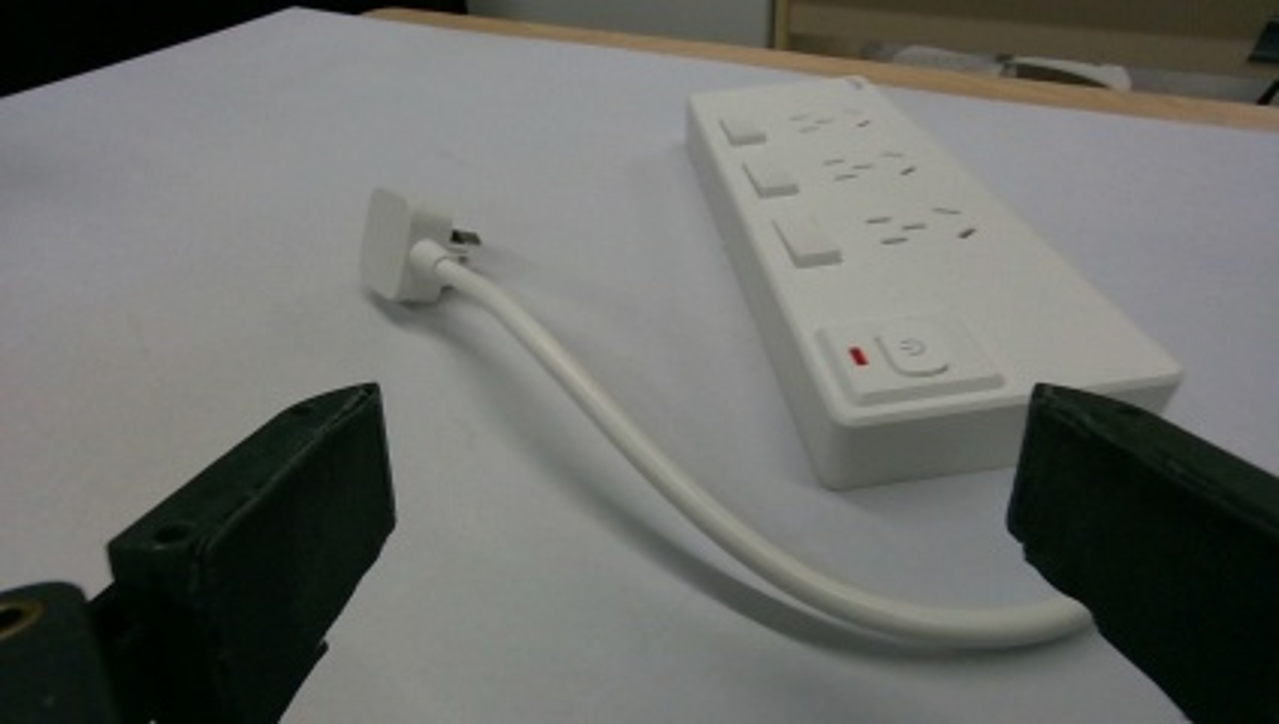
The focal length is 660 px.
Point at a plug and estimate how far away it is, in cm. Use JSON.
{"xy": [405, 227], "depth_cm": 21.7}
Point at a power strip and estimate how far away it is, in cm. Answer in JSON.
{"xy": [921, 309], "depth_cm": 17.8}
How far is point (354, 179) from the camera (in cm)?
32.2
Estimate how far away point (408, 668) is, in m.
0.139
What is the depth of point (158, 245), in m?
0.286
